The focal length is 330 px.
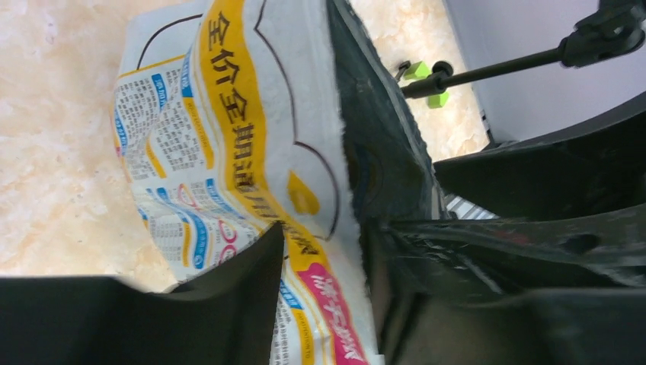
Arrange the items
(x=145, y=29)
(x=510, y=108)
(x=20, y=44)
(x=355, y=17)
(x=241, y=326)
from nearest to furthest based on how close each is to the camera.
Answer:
(x=241, y=326)
(x=355, y=17)
(x=145, y=29)
(x=20, y=44)
(x=510, y=108)

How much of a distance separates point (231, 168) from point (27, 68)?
28.2cm

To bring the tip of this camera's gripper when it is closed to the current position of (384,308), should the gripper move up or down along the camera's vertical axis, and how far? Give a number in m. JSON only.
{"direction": "down", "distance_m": 0.024}

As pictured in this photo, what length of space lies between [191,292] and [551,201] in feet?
0.529

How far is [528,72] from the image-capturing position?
0.557 meters

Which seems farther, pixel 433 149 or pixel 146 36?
pixel 433 149

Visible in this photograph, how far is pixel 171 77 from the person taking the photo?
205mm

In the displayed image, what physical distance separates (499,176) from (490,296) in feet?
0.340

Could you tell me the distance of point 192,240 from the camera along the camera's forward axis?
24.9 cm

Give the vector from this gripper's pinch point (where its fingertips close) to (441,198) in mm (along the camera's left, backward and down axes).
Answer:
(-53, -4, -12)

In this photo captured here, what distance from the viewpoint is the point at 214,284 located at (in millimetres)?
77

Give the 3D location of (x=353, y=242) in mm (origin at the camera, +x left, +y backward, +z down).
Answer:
(-10, -129, 24)

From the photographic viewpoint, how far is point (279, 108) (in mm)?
136

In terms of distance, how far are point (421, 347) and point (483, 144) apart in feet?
2.003

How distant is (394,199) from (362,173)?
1.9 cm

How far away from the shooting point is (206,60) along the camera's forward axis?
0.157m

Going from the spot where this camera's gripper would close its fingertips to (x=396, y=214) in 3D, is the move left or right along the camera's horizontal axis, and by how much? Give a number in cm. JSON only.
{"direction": "right", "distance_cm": 2.8}

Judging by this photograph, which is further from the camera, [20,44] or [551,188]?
[20,44]

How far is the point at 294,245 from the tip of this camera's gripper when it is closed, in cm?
4.4

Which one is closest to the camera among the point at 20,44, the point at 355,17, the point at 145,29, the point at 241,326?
the point at 241,326

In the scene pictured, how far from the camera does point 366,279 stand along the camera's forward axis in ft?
0.450

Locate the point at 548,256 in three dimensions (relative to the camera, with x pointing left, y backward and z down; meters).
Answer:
(-0.062, -0.092, 0.021)

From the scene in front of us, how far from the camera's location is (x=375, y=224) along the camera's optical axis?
0.422 ft

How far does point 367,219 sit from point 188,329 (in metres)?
0.085

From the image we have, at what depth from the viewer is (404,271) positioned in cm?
9.2

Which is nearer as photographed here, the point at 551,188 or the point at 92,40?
the point at 551,188

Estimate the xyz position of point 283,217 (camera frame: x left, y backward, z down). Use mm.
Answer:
(21, -154, 16)
